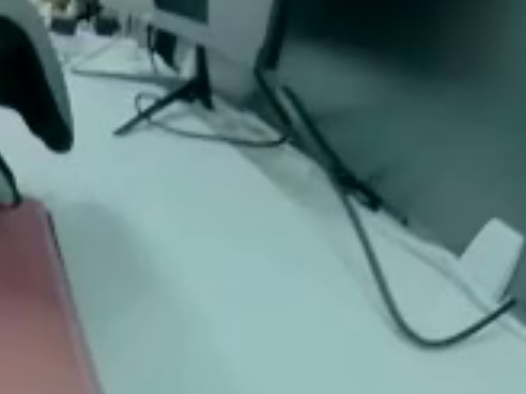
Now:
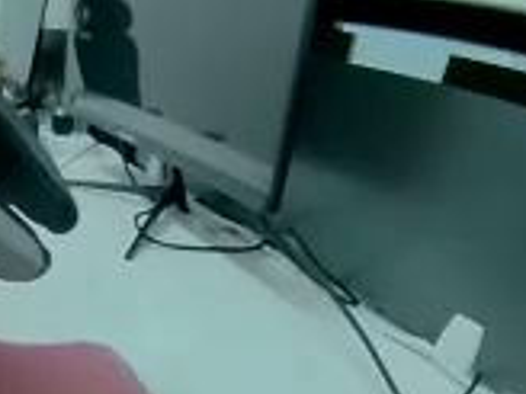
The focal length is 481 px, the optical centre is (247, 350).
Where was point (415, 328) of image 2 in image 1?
[439, 239]
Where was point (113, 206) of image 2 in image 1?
[122, 92]
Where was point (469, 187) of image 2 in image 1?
[517, 55]
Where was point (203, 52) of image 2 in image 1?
out of view
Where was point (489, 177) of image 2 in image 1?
out of view
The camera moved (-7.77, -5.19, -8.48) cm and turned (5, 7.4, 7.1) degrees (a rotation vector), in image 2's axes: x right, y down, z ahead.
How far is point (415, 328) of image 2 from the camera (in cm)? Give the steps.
Same point in image 1: (439, 239)
Lens distortion: too large to triangulate
Estimated depth: about 49.3 cm
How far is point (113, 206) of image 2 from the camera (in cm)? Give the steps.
Same point in image 1: (122, 92)
Lens distortion: too large to triangulate
Estimated depth: about 68.1 cm
